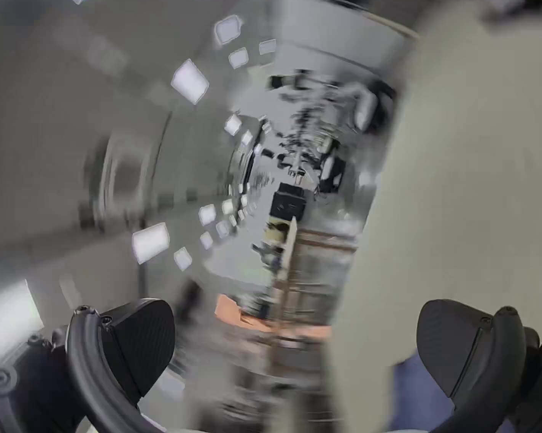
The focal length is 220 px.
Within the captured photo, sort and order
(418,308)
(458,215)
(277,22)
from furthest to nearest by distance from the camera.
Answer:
(277,22)
(418,308)
(458,215)

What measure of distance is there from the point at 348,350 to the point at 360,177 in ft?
7.425

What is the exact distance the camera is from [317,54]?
8.946 feet

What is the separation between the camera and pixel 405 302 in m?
0.601

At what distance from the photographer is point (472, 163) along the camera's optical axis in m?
0.352

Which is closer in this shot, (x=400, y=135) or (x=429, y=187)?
(x=429, y=187)

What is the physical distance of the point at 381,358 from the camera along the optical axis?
0.672 metres

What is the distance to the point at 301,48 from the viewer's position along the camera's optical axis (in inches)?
104.74

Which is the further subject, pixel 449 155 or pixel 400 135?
pixel 400 135

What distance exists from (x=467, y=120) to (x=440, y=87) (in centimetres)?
21.3

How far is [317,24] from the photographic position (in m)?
2.066

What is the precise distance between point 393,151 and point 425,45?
0.509 meters

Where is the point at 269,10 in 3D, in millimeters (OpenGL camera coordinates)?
(-114, 2661, -1945)

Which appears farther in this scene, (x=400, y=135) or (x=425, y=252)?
(x=400, y=135)

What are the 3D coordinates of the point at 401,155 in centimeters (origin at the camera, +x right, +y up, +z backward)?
(53.9, 24.8, -76.1)

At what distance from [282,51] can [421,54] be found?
3100 mm

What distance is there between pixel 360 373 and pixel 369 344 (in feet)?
0.671

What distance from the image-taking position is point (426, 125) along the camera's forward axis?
1.877ft

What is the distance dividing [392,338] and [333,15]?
3192 mm

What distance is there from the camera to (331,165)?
3.572 metres

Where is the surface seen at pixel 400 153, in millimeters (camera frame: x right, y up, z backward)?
(542, 261, -770)

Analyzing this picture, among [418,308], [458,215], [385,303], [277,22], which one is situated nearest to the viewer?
[458,215]

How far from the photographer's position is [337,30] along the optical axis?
2.075 meters
